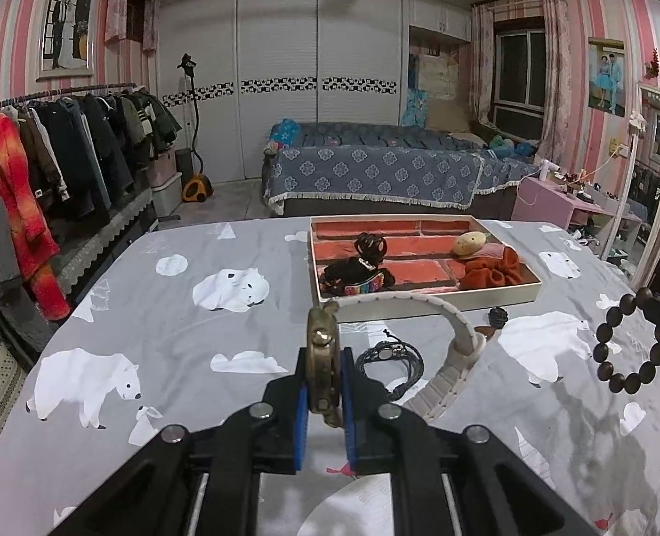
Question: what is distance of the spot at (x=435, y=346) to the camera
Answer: 0.30 m.

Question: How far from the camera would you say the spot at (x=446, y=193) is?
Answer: 1.64 m.

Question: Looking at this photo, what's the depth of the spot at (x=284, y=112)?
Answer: 3.01 m.

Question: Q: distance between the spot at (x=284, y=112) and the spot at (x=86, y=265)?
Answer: 2.67 m.

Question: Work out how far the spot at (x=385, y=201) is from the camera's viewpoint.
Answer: 1.62 m.

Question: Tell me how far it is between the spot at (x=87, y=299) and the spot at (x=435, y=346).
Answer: 0.49 m.

